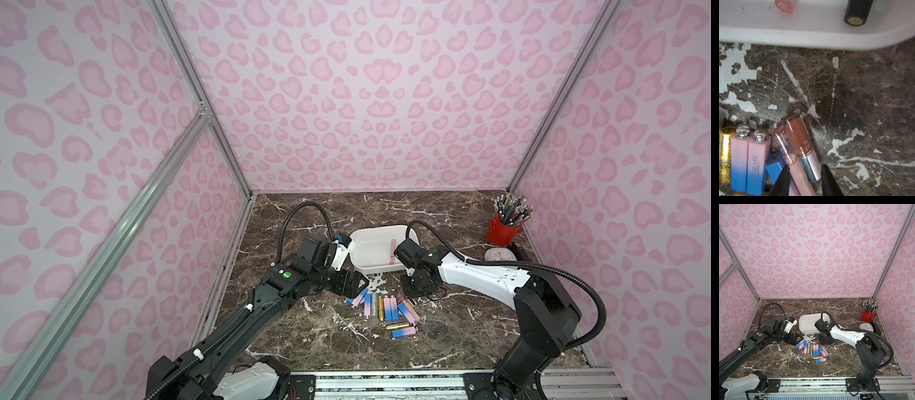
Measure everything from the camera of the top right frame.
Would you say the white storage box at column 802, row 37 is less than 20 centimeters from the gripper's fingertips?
yes
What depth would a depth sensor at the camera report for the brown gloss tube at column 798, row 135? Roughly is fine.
About 12 centimeters.
